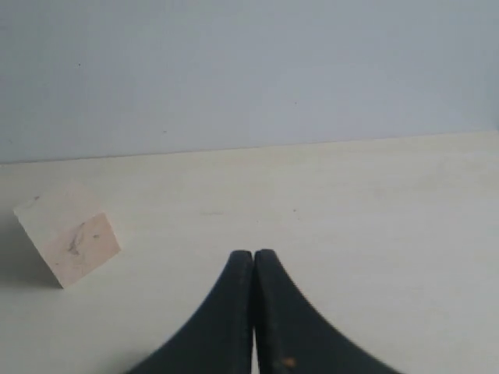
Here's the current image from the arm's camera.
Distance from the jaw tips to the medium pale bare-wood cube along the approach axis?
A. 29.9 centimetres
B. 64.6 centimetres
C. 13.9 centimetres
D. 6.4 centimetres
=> A
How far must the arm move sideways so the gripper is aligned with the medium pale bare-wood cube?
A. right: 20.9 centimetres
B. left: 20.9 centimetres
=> B
